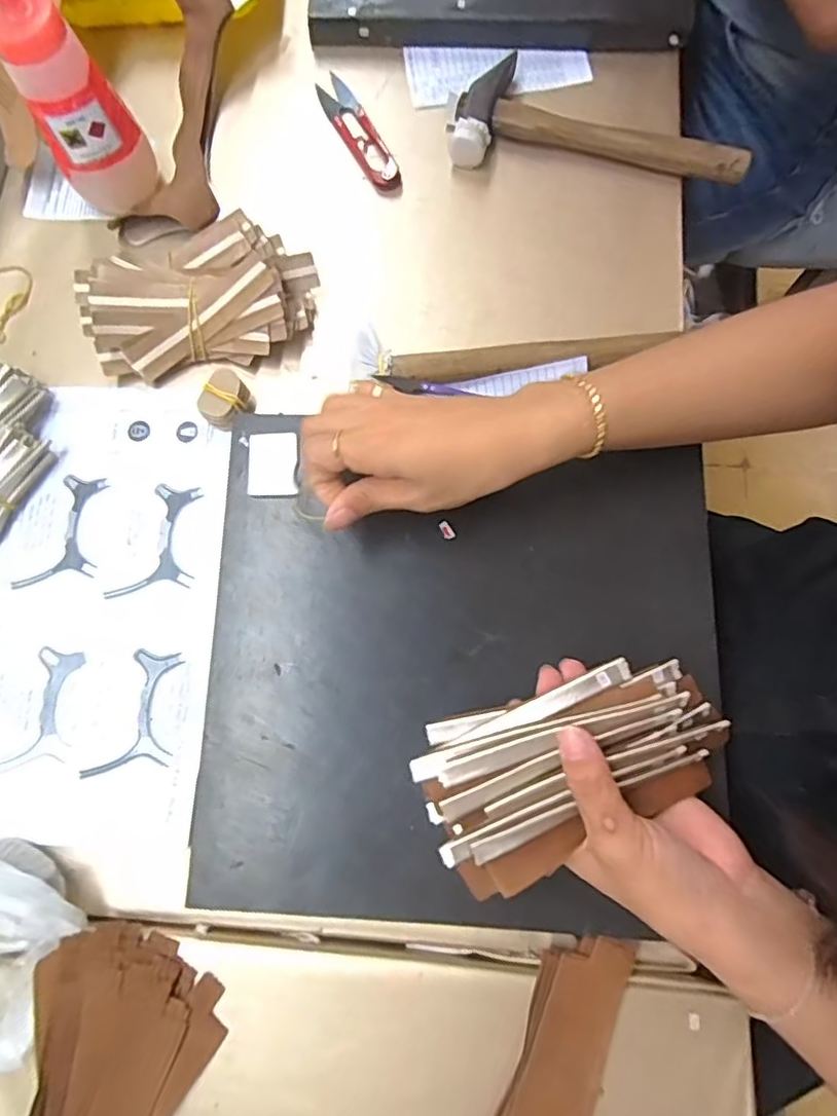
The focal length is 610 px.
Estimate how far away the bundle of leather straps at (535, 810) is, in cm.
30.3
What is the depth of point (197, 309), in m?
0.410
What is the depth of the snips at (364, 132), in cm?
48.0
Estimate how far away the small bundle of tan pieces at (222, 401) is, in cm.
42.0
